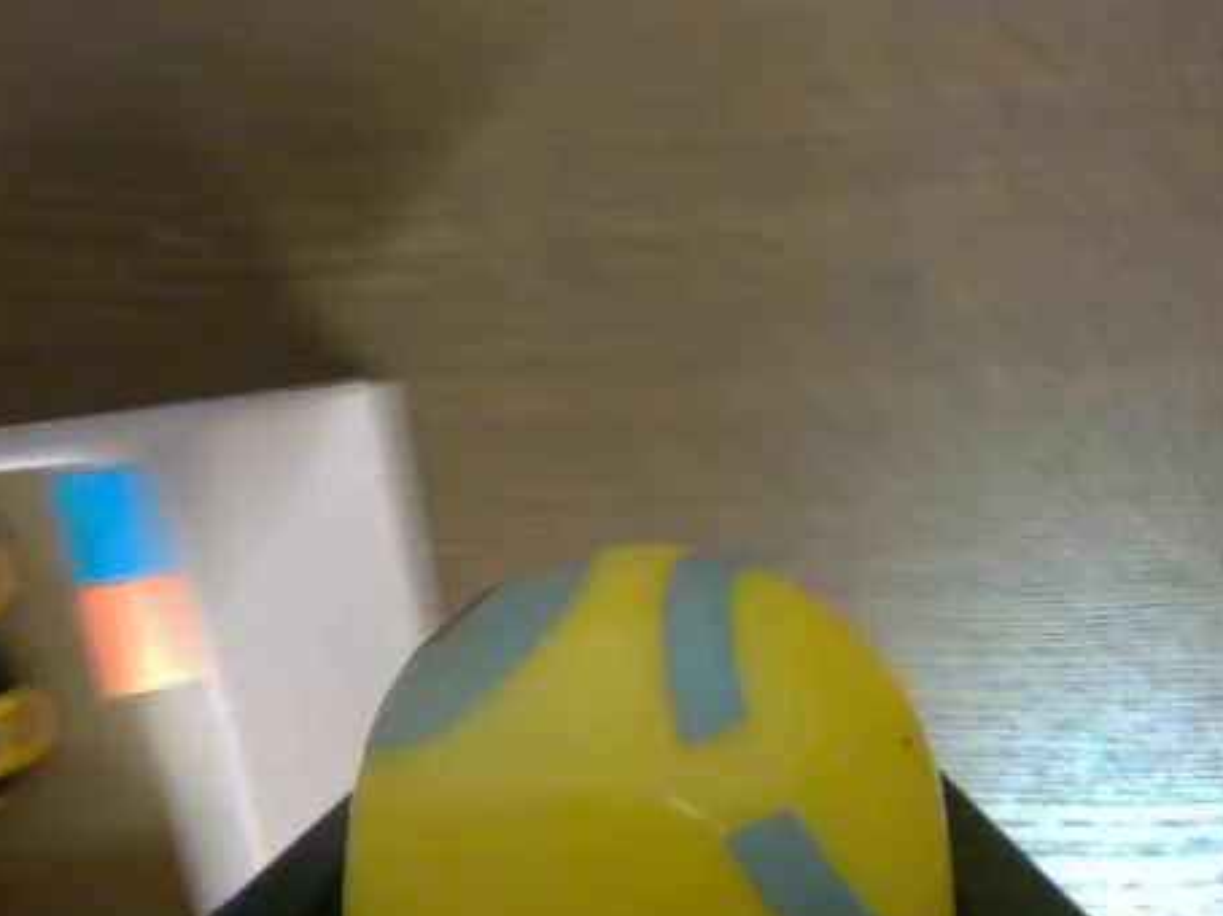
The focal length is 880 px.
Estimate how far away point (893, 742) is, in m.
0.068
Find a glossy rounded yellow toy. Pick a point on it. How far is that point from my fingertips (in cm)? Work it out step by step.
Where the fingertips would meet: at (623, 802), depth: about 9.5 cm
Glossy rounded yellow toy: at (647, 798), depth: about 6.1 cm
Forward = object depth - fingertip depth = 6.1 - 9.5 = -3.4 cm
Right of the fingertips: about 0.2 cm
Down from the fingertips: about -1.3 cm
Total distance = sqrt(forward^2 + right^2 + down^2) = sqrt((-3.4)^2 + 0.2^2 + (-1.3)^2) = 3.6 cm
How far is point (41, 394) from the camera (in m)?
0.223
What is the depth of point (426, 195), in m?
0.204
